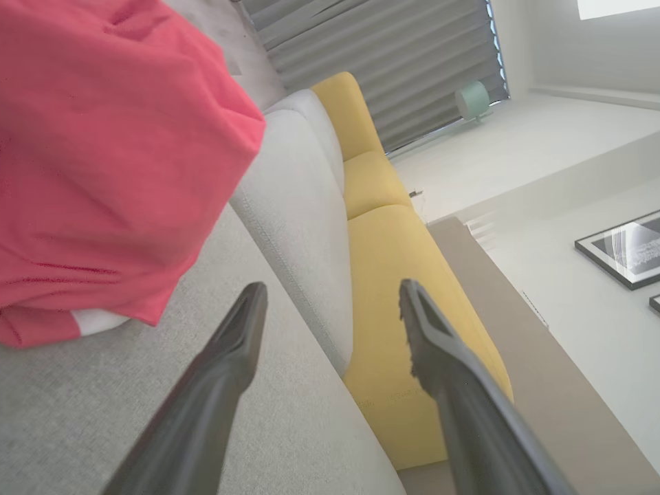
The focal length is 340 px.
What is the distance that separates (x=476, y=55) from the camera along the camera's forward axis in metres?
3.352

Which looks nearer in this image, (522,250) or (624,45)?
(522,250)

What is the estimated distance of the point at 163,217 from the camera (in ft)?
0.462

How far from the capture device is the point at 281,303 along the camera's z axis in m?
0.449

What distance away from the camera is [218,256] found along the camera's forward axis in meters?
0.343

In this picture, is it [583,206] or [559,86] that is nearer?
[583,206]

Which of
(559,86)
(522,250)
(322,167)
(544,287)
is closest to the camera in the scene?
(322,167)

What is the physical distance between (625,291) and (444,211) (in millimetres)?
966

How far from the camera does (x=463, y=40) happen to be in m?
3.291

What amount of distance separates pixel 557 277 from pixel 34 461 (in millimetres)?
1904

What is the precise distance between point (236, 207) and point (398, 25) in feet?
11.291

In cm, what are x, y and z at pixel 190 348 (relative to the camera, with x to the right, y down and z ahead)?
(-10.5, 7.6, 25.0)

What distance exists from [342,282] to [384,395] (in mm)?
297

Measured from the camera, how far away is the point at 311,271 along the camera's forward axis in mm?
710

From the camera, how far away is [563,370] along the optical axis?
0.948m

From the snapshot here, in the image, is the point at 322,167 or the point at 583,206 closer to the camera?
the point at 322,167

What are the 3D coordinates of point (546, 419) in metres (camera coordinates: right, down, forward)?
(0.581, 0.461, 0.858)

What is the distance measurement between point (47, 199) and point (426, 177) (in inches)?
107.03

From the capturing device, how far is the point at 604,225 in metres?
1.749

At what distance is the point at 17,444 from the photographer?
13.6 cm

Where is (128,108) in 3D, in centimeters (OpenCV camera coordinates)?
(-6.8, -4.7, 11.3)

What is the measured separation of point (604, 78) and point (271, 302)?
3265 millimetres

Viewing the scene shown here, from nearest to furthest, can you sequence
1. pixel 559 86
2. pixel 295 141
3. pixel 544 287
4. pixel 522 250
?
1. pixel 295 141
2. pixel 544 287
3. pixel 522 250
4. pixel 559 86
